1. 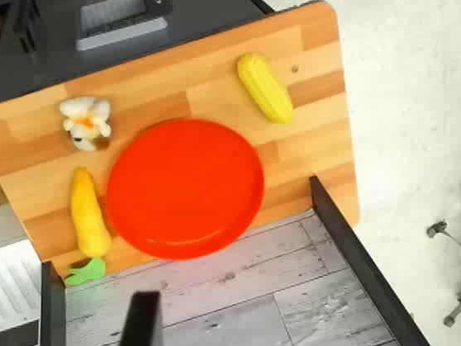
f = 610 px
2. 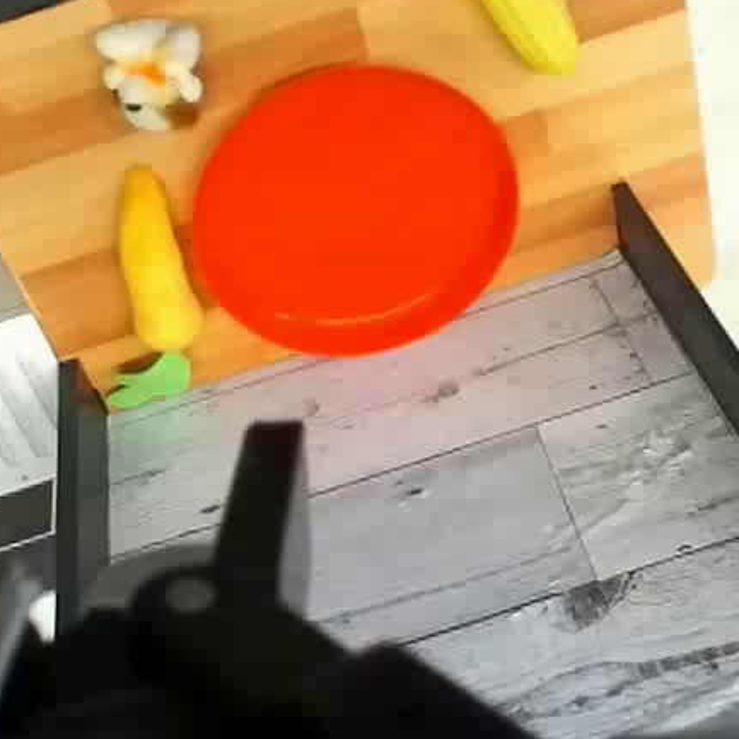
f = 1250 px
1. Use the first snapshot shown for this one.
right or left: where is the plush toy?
Left.
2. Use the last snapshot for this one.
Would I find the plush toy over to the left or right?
Left.
